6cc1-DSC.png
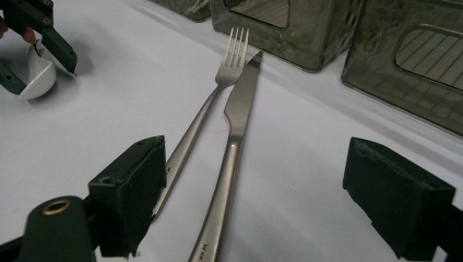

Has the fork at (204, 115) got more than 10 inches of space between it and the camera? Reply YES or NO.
NO.
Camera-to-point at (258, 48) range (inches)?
9.9 inches.
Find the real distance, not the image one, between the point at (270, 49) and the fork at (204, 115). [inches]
4.0 inches.
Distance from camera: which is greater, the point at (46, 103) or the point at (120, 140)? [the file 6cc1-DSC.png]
The point at (46, 103).
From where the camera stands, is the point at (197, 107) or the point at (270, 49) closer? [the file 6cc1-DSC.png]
The point at (197, 107).
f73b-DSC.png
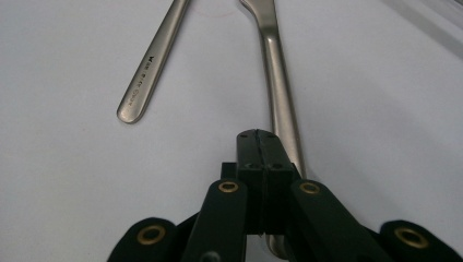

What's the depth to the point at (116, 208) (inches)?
4.3 inches.
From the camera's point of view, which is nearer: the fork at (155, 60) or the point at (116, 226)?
The point at (116, 226).
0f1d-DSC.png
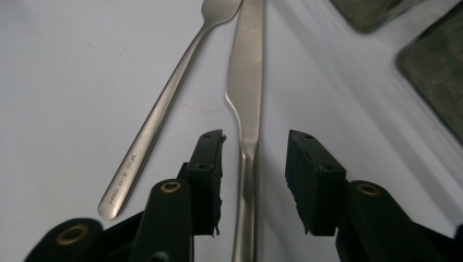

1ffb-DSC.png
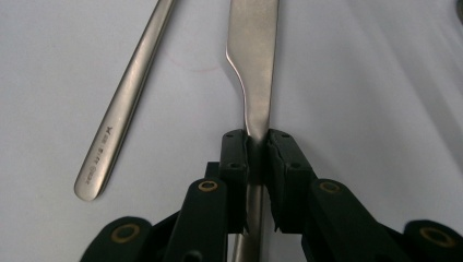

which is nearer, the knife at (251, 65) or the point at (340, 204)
The point at (340, 204).
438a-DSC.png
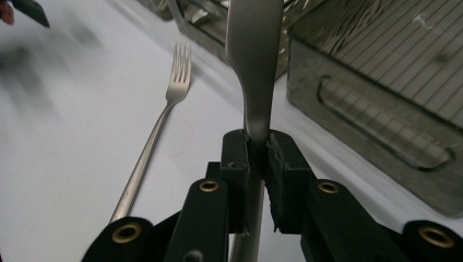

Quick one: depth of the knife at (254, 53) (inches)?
3.2 inches.
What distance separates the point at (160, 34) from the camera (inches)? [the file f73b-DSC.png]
5.3 inches.
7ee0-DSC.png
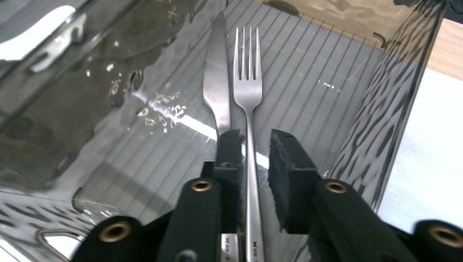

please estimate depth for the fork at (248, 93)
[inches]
7.5 inches.
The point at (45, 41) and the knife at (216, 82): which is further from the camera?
The knife at (216, 82).
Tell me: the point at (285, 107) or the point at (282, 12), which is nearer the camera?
The point at (285, 107).
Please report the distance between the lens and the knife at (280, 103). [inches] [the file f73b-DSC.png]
4.6 inches.
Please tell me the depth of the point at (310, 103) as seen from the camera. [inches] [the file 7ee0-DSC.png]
7.5 inches.
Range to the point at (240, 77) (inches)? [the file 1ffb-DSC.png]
3.4 inches.
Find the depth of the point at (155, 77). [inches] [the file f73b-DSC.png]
5.0 inches.
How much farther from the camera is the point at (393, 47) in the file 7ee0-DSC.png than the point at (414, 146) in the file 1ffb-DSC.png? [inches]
3.1 inches.
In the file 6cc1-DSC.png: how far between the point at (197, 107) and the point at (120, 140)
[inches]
2.6 inches.
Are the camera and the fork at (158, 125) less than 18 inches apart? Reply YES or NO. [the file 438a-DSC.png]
YES.
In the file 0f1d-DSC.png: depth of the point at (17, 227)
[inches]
5.3 inches.
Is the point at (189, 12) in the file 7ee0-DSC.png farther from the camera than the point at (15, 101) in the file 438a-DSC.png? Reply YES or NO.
NO.
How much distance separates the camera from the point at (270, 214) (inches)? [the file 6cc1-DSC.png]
5.4 inches.
